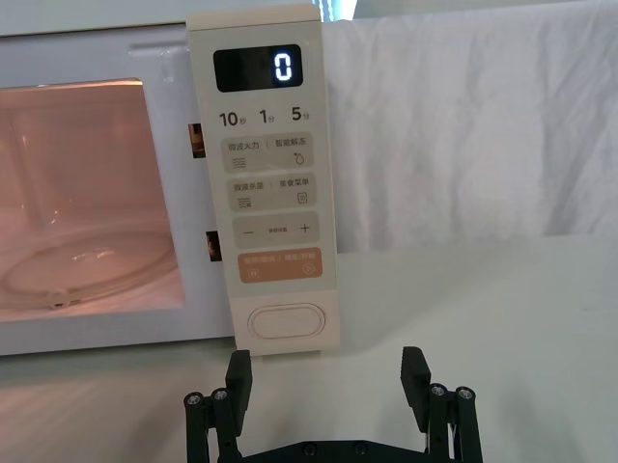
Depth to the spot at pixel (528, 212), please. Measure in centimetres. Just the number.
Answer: 58.4
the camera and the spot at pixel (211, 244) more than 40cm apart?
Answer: No
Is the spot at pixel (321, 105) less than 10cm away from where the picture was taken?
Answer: No
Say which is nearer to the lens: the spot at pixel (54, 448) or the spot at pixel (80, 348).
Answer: spot at pixel (54, 448)
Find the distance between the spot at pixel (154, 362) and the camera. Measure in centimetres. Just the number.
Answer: 31.5
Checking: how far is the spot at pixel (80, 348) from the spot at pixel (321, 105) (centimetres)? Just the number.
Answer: 29.6
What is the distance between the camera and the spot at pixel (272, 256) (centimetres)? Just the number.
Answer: 26.5
